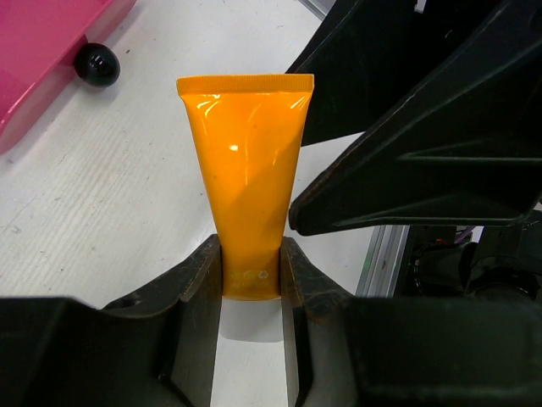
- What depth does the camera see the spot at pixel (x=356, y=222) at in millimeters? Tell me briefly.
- Its depth is about 108 mm.
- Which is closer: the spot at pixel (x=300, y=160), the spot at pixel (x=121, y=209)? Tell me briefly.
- I'd say the spot at pixel (x=121, y=209).
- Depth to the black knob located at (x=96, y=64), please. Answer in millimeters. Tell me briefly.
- Close to 230 mm.
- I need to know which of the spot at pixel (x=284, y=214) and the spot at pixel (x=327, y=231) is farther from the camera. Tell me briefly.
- The spot at pixel (x=284, y=214) is farther.
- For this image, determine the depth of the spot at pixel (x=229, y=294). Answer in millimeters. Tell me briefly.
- Close to 138 mm.
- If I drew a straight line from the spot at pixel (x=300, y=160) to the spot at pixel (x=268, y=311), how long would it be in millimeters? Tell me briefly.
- They're about 218 mm apart.
